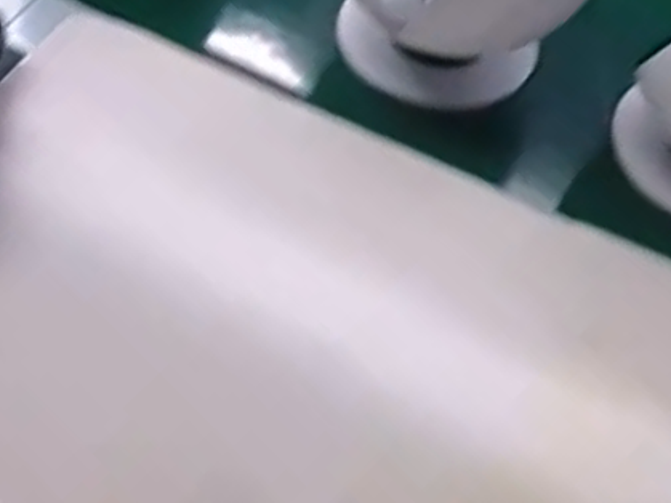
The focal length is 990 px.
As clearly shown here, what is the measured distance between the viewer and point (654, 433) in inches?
14.66

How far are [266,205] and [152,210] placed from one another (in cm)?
4.8

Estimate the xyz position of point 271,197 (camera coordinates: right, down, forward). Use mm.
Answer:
(-28, -23, 417)

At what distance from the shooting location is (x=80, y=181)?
403mm

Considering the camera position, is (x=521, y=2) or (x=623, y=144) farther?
(x=623, y=144)

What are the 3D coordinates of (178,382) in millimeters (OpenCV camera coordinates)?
(-62, 51, 382)

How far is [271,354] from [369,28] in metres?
0.170

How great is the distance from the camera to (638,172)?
1.492 ft

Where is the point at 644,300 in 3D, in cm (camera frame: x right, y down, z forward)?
(12.0, 1.9, 41.4)

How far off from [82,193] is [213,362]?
3.56 inches

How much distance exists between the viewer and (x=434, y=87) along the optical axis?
18.60 inches

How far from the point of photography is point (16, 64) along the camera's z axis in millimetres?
438

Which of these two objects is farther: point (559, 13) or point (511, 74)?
point (511, 74)

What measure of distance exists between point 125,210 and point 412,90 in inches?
6.03

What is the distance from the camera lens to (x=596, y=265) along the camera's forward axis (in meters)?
0.424

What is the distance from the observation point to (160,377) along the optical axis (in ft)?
1.254

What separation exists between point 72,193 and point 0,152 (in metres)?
0.036

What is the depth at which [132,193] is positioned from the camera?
0.405 meters

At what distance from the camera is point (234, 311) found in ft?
1.308

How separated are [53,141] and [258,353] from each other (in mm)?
127

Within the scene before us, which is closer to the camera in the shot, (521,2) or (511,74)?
(521,2)
